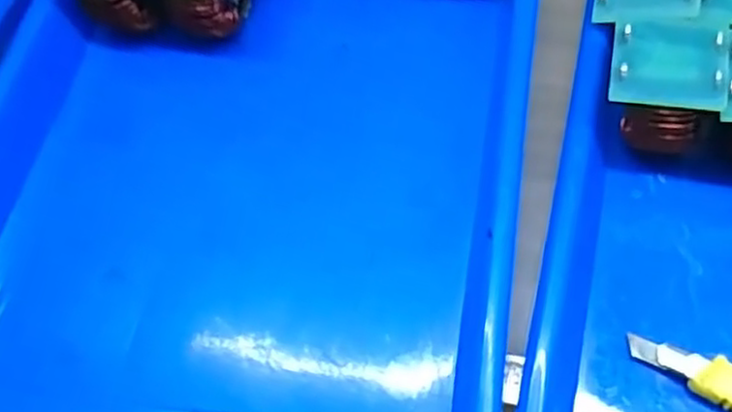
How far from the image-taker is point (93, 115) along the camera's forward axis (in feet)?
1.282

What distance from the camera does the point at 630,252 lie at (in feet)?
0.981

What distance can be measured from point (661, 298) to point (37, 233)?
28.4cm

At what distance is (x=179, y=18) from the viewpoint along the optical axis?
1.299 feet

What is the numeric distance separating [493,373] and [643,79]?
13.4 centimetres

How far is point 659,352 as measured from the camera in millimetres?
268

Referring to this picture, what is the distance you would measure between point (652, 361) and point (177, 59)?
0.280 m

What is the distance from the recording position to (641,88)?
0.287 meters

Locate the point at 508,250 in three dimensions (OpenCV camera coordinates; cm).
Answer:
(5.7, 1.8, 28.4)

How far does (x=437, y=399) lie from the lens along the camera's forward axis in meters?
0.282

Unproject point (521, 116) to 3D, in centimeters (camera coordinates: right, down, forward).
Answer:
(6.8, -3.8, 31.5)

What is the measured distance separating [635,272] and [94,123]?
0.270 metres

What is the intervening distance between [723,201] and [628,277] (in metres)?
0.058

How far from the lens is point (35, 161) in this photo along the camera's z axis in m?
0.379

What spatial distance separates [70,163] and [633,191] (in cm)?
26.7

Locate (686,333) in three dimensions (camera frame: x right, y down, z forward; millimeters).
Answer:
(128, 51, 275)

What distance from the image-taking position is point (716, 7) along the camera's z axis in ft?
0.983

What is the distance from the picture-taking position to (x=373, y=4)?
41.2cm
